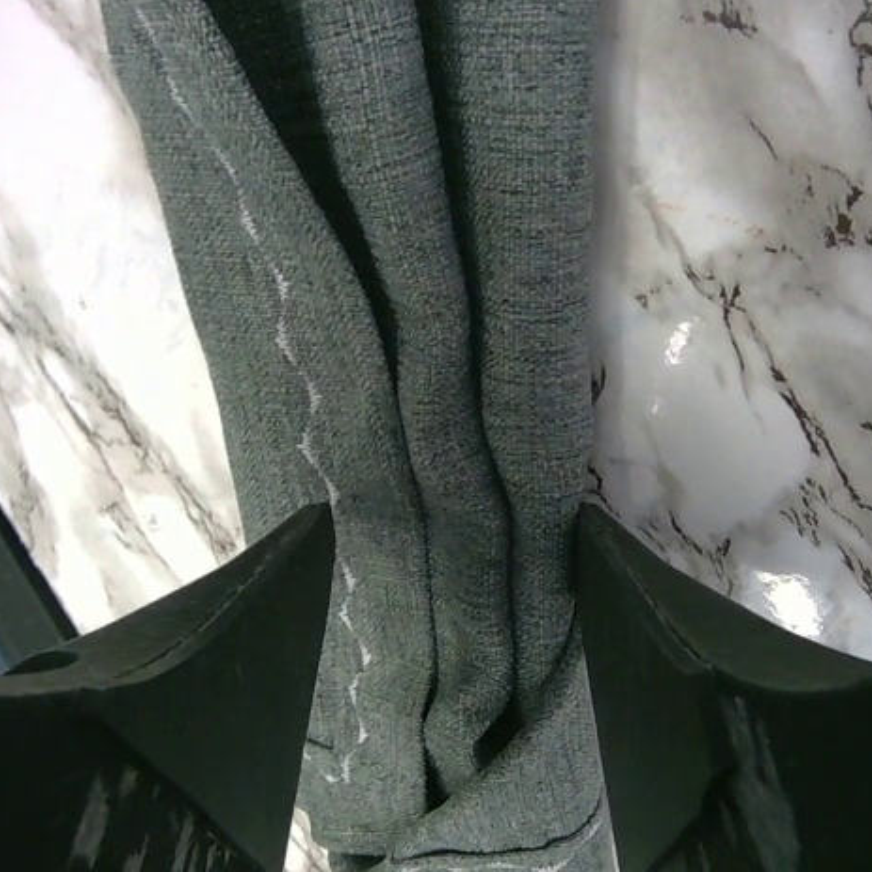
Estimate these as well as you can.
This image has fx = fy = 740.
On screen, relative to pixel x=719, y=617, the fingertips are higher.
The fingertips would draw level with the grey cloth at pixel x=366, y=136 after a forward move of 2.6 centimetres.
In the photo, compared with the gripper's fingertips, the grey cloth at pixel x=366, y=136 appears higher.
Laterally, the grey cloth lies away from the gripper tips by 1.2 centimetres left.
